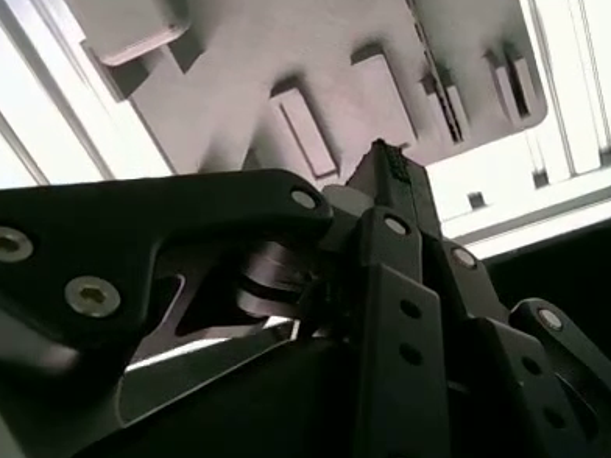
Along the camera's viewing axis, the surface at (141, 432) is 6.8 cm out.
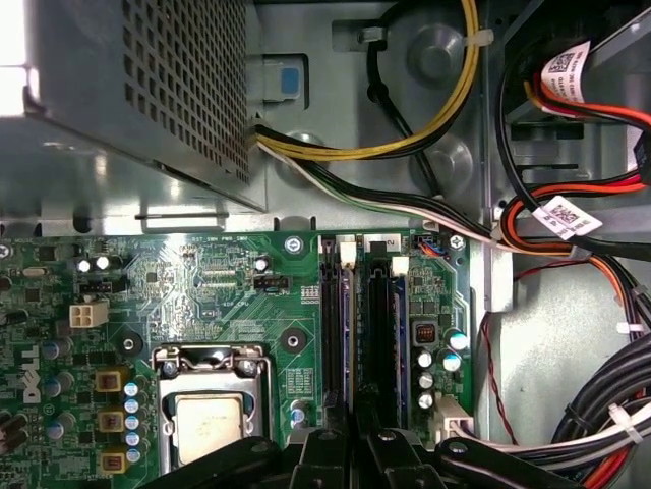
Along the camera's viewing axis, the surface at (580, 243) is 11.9 cm out.
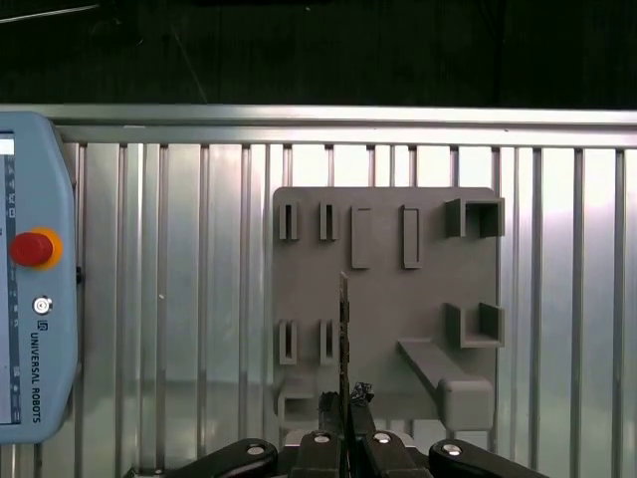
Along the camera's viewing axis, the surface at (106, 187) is 37.5 cm out.
